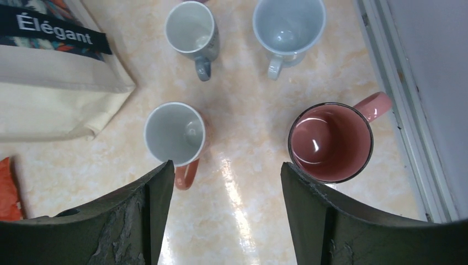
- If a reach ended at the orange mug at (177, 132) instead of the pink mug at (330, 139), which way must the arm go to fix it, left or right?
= right
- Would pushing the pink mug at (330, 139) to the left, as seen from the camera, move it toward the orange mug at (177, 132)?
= yes
